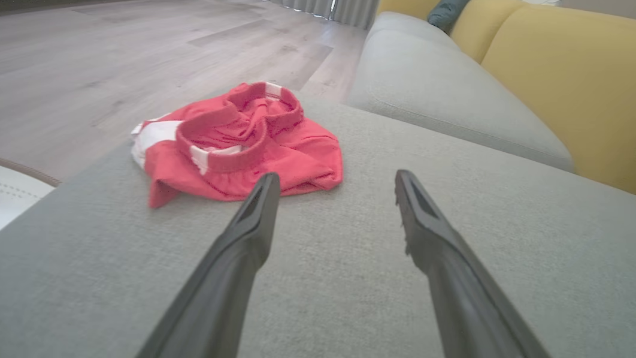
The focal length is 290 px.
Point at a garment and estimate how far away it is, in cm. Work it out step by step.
Pixel: (242, 135)
Edge pixels: (131, 151), (331, 133)
Apparent size = sqrt((331 - 131)^2 + (151 - 133)^2) = 201 px
Actual size: about 20.0 cm
Depth = focal length * actual size / apparent size = 290 * 20.0 / 201 = 28.9 cm
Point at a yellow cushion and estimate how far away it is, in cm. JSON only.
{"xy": [614, 77], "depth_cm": 69.8}
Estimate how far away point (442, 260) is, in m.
0.071
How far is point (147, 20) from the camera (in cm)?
182.9
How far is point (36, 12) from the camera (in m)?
1.492
